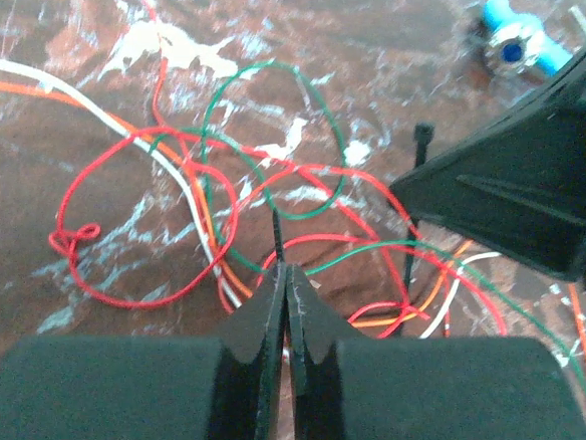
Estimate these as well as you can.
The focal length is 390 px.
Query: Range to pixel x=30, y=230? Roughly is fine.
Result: ~0.16 meters
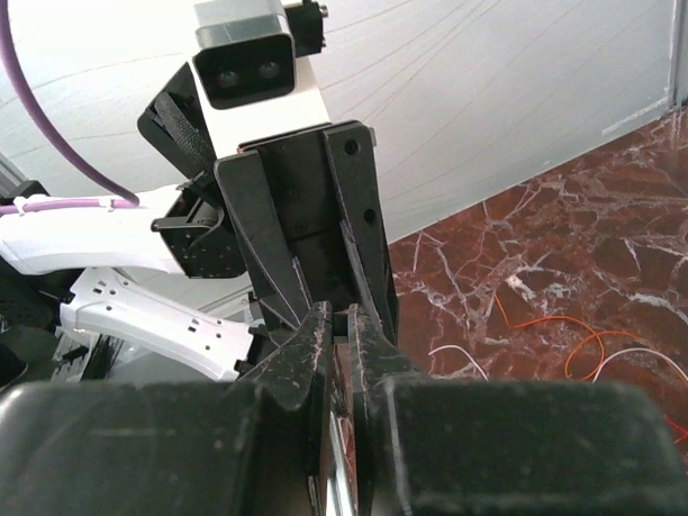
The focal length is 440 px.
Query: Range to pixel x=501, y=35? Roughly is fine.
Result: ~0.64 meters
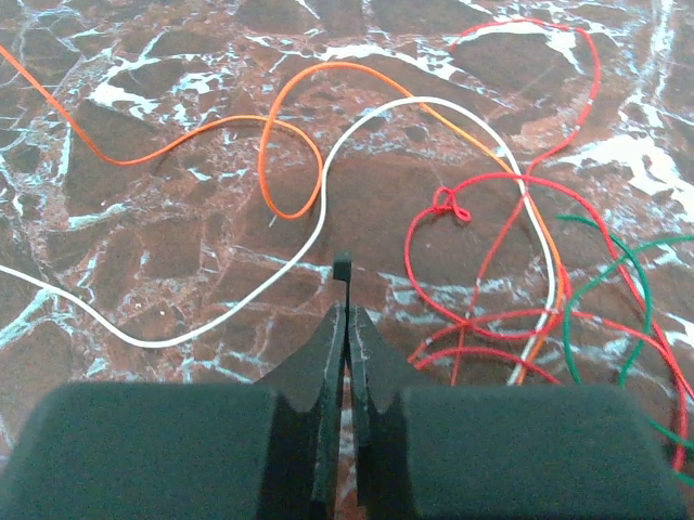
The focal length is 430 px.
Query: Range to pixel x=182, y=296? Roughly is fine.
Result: ~0.19 meters
